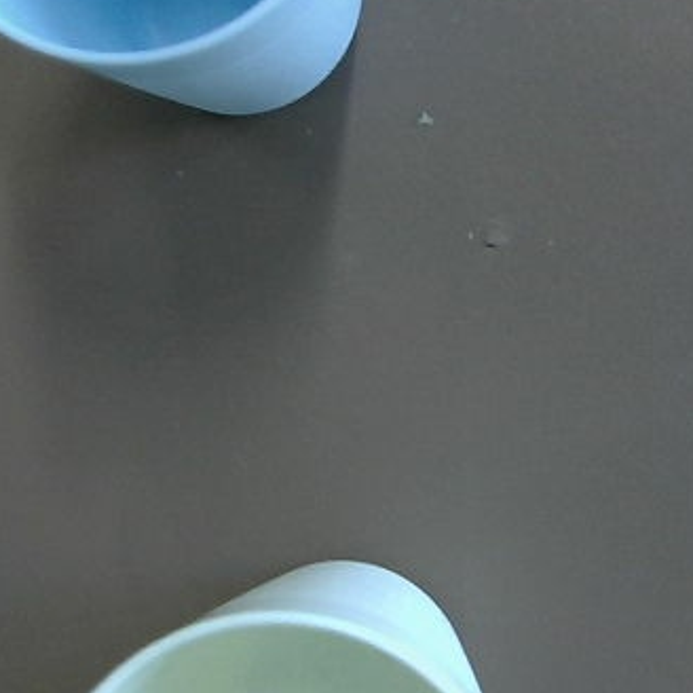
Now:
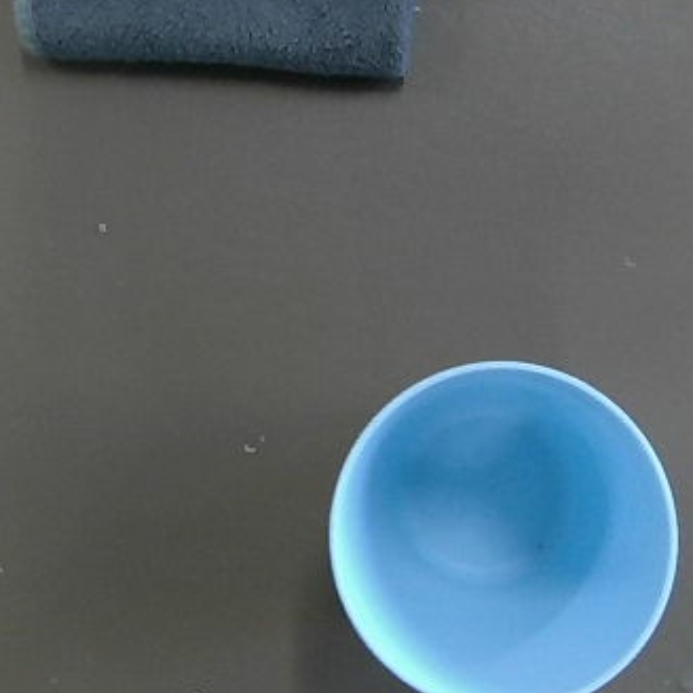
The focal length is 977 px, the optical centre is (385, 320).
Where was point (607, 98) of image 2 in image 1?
out of view
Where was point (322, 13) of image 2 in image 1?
out of view
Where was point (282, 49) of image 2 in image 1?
out of view
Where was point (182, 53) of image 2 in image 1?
out of view
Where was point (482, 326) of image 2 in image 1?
out of view
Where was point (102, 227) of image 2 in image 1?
out of view
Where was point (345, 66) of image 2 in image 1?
out of view
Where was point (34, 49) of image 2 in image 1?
out of view
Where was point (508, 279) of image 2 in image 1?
out of view
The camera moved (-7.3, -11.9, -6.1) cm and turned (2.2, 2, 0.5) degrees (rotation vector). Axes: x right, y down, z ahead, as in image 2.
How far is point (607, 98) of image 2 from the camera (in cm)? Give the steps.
Same point in image 1: out of view, so can't triangulate
Depth by eye ≈ 30.3 cm
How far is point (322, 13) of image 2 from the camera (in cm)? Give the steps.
Same point in image 1: out of view, so can't triangulate
Depth by eye ≈ 29.8 cm
